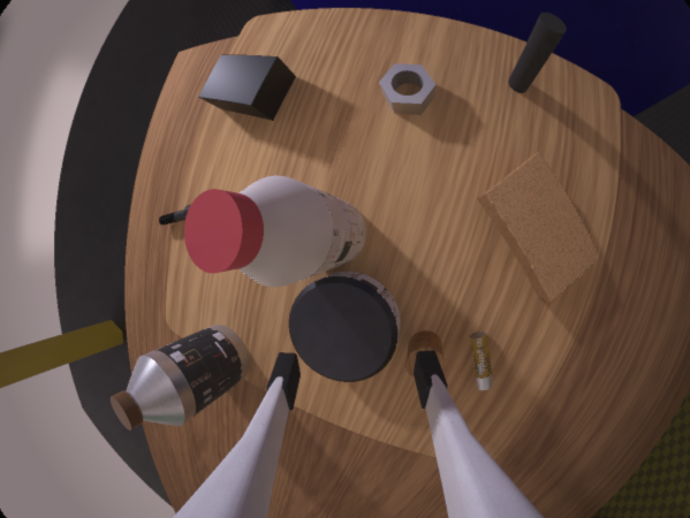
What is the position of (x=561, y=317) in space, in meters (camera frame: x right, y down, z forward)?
(0.184, 0.049, 0.169)

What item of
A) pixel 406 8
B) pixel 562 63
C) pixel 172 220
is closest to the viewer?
pixel 562 63

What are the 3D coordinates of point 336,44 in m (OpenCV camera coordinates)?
(-0.009, -0.210, 0.200)

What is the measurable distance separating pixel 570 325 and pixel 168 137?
0.490m

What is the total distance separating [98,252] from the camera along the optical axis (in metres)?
1.609

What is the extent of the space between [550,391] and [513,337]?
0.080m

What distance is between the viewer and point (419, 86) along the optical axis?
185mm

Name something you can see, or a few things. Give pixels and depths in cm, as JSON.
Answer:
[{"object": "nut", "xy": [406, 77], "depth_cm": 17.9}, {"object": "battery", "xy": [482, 360], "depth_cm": 17.8}, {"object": "cylinder", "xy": [423, 343], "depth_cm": 17.7}, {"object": "bottle", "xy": [279, 233], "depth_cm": 10.1}, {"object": "can", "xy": [345, 326], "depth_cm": 18.5}, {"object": "box", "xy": [540, 227], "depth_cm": 14.8}]

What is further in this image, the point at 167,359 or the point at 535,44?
the point at 167,359

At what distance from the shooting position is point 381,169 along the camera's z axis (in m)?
0.202

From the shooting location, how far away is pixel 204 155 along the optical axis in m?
0.251

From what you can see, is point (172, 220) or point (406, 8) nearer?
point (172, 220)

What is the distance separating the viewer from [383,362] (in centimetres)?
17.9

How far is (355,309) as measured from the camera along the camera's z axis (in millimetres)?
181

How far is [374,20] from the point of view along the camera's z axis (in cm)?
18.7

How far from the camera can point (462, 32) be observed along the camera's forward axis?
167mm

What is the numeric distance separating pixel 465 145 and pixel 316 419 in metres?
0.293

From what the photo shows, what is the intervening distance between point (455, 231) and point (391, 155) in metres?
0.078
